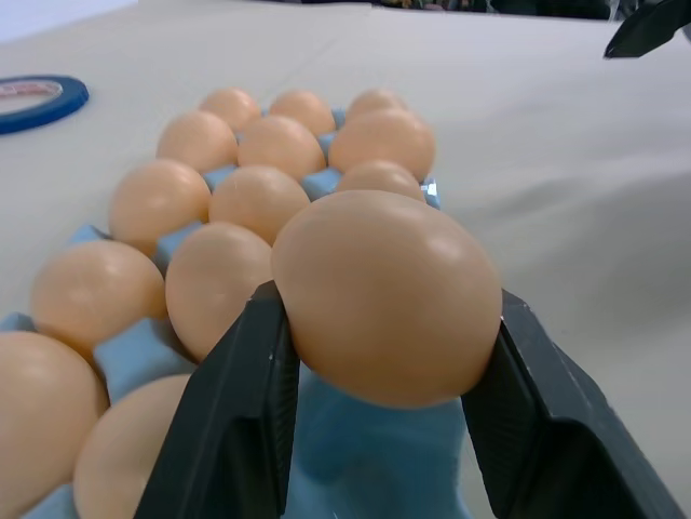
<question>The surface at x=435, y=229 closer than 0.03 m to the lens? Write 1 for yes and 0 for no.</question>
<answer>0</answer>
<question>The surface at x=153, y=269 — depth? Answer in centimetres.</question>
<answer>Approximately 15 cm.</answer>
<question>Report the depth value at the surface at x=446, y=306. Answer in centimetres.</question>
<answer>Approximately 7 cm.</answer>
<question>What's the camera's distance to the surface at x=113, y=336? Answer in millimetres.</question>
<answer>Approximately 124 mm.</answer>
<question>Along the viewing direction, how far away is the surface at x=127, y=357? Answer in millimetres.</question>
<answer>Approximately 125 mm.</answer>
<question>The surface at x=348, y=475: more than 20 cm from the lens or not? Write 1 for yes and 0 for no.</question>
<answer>0</answer>
